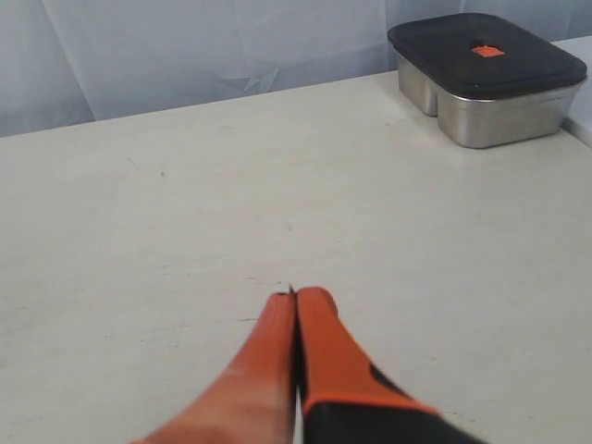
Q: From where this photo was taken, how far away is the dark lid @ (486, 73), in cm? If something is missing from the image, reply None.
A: About 47.8 centimeters from the camera.
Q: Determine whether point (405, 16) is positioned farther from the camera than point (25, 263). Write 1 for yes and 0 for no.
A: 1
